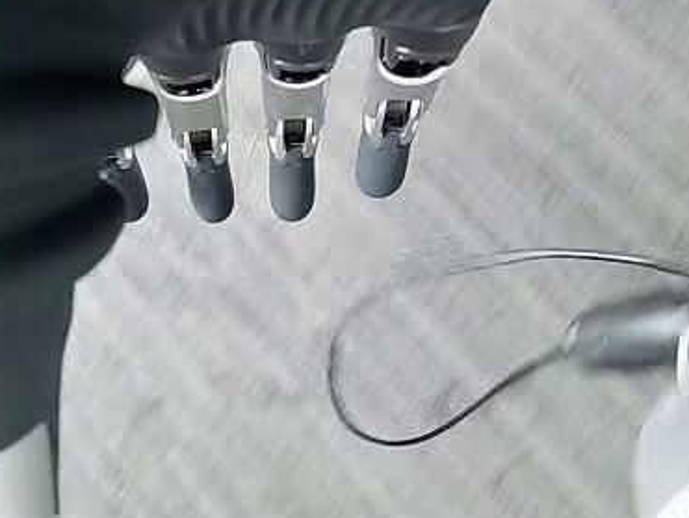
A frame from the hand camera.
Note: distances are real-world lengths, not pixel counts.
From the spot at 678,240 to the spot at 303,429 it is 41.1 centimetres.
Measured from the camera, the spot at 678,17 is 64.1 centimetres away.
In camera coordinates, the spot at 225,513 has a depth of 63.8 centimetres.
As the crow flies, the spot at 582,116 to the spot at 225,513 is 56.1 centimetres.
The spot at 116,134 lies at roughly 6.8 centimetres from the camera.
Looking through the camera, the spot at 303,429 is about 63.7 centimetres away.
